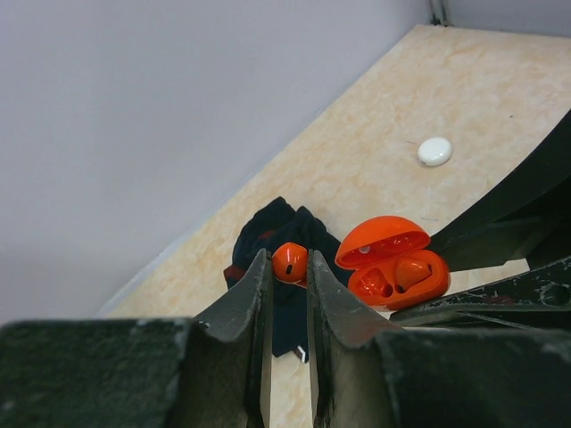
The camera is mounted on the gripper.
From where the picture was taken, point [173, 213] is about 0.725m away.
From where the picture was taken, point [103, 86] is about 0.550m away.
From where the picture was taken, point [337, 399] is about 0.062m away.
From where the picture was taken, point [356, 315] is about 0.081m away.
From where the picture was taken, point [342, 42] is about 0.712m away.
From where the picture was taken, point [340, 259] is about 0.174m away.
